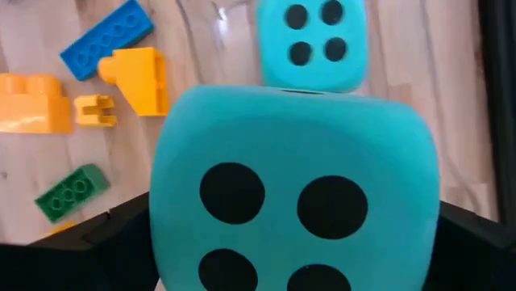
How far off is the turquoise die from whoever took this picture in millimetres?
The turquoise die sits 65 mm from the camera.
